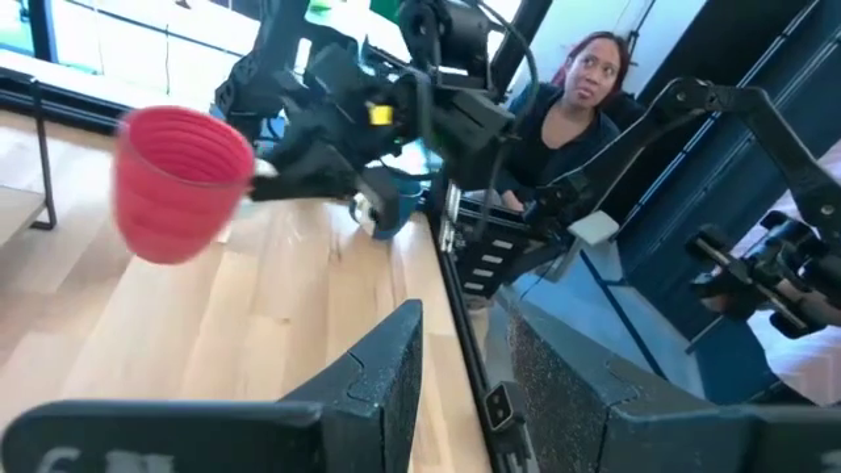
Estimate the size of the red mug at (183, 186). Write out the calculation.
Actual span: about 11.9 cm
Edges: (180, 261), (187, 109)
Span in pixels = sqrt((187 - 180)^2 + (261 - 109)^2) = 152 px
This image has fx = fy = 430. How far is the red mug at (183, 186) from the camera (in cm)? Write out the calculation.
Depth = focal length * actual span / span in pixels = 430 * 11.9 / 152 = 33.7 cm
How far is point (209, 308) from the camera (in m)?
0.489
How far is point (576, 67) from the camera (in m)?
1.417
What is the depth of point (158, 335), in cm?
44.1
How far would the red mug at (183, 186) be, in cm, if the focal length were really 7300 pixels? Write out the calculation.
Depth = focal length * actual span / span in pixels = 7300 * 11.9 / 152 = 571.5 cm
